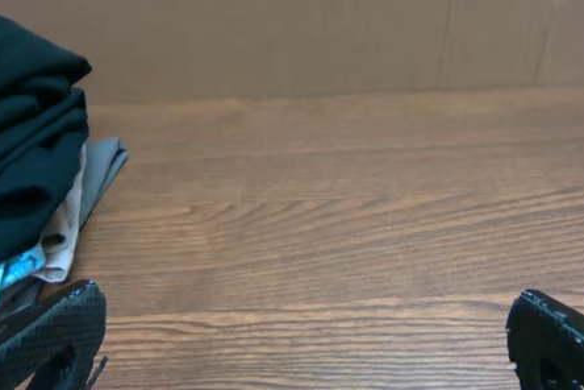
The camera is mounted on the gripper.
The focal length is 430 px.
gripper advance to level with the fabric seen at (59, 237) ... 191 mm
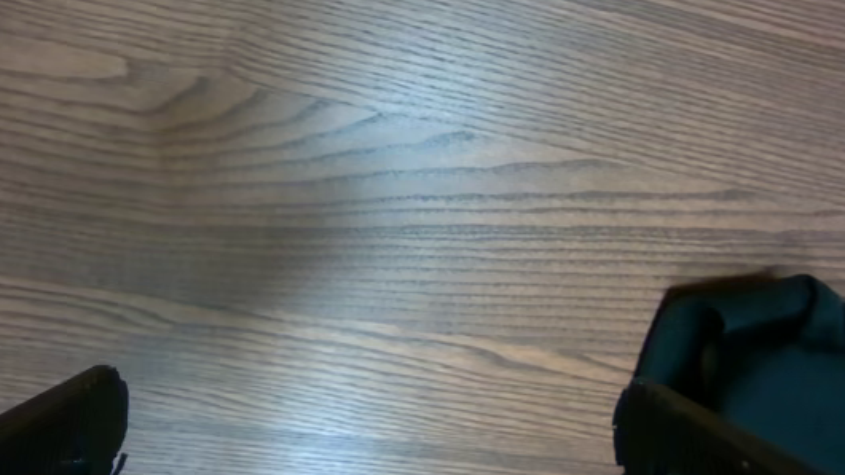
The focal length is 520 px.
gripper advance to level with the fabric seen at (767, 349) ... 163 mm
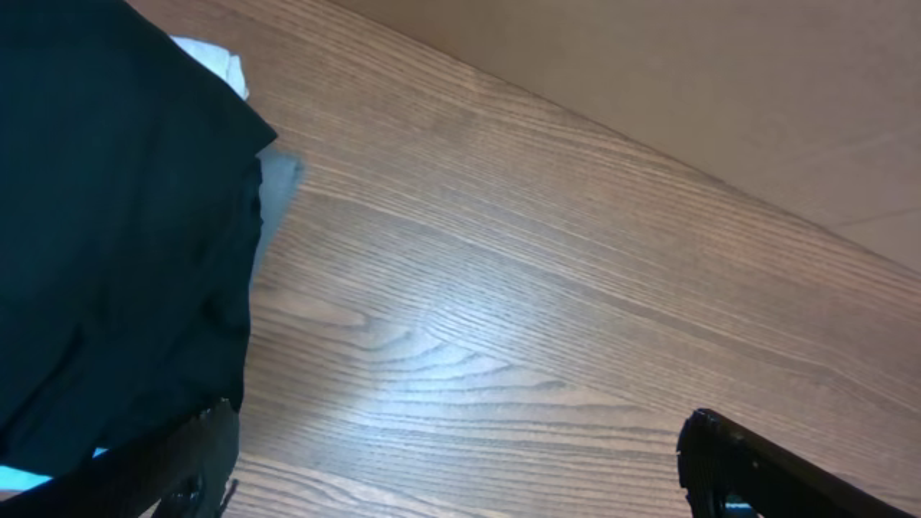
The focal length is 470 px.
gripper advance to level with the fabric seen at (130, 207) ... 132 mm
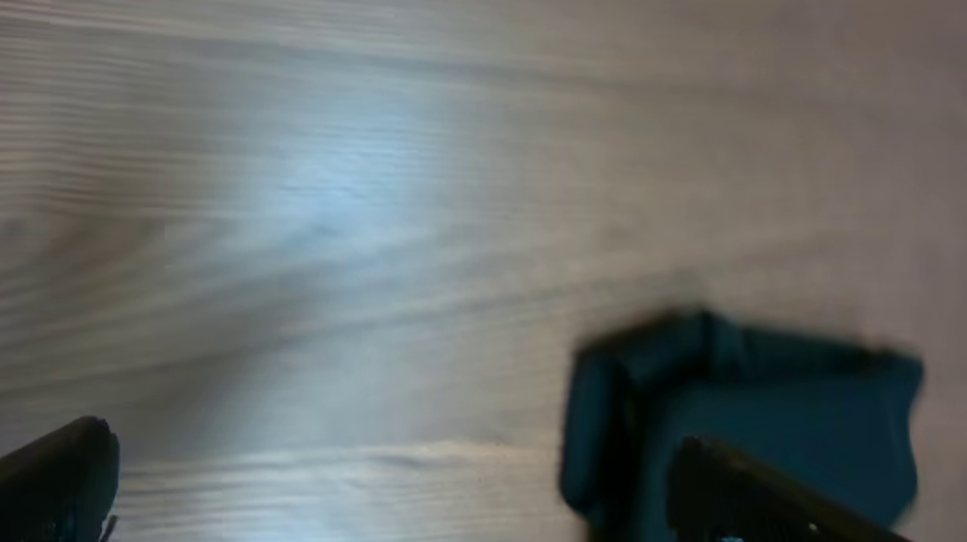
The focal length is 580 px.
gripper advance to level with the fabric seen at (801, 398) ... 189 mm
